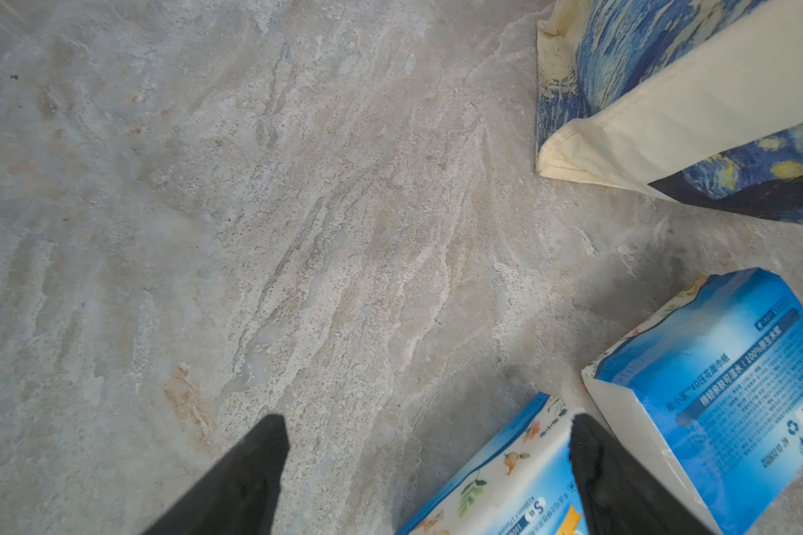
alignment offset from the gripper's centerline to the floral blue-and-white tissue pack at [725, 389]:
6.9 inches right, 3.4 inches down
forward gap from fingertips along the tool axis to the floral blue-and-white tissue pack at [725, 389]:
3.3 inches
